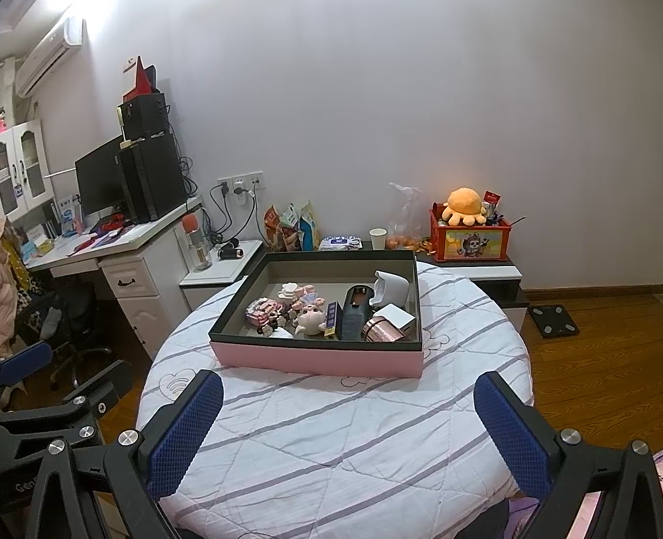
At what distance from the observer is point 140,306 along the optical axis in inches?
45.10

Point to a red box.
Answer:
[469,242]

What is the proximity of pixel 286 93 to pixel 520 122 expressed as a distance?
105.4 centimetres

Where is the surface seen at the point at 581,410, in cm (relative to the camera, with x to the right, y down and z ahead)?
(102.4, 56.3, 80.8)

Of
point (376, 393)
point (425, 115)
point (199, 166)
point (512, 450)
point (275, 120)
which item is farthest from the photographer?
point (199, 166)

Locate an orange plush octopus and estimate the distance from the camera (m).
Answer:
(464, 205), 1.111 m

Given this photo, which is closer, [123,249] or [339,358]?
[339,358]

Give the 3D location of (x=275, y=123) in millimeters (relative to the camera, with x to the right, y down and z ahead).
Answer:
(-257, -663, 1231)

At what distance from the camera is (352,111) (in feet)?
3.83

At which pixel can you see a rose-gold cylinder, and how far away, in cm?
[384, 331], 36.2 cm

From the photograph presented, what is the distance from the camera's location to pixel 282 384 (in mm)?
361

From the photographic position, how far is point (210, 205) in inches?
57.48

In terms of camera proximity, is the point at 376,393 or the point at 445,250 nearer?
the point at 376,393

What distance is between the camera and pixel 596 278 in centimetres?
132.0

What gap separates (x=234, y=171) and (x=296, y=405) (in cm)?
129.8

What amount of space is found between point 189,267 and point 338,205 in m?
0.76

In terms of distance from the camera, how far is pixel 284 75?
1.12m

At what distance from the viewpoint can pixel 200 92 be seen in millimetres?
1179

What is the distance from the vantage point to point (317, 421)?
1.007ft

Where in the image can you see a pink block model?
(261, 311)

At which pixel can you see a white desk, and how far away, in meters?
(123,266), 1.041 meters

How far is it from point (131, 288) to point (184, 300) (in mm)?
270

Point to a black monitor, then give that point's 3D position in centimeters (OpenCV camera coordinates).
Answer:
[98, 181], at (-133.9, -52.6, 128.8)
